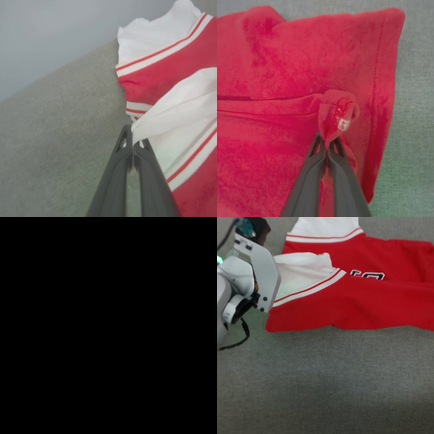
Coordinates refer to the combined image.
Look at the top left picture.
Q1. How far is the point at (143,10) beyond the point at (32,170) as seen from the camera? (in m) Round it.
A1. 0.19 m.

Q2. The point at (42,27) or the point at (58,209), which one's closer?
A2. The point at (58,209).

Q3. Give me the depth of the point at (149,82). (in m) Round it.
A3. 0.20 m.

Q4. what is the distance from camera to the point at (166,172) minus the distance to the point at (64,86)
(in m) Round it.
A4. -0.09 m.

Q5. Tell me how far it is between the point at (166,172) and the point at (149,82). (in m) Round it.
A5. 0.11 m.

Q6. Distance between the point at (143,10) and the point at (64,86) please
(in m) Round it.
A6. 0.32 m.

